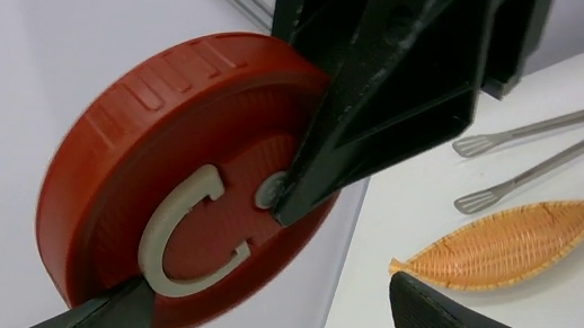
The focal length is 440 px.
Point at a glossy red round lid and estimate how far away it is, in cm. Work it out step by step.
Pixel: (206, 120)
Endpoints: (56, 283), (327, 80)
Size in pixels = √((327 − 56)² + (283 − 80)²) = 339 px
Actual size ≈ 9.9 cm
Depth = focal length × actual size ÷ size in pixels = 440 × 9.9 ÷ 339 = 12.8 cm
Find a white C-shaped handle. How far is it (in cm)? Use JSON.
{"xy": [204, 185], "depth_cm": 13.0}
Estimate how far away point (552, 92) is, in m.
0.63
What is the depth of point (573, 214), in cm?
48.8
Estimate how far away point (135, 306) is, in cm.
13.1
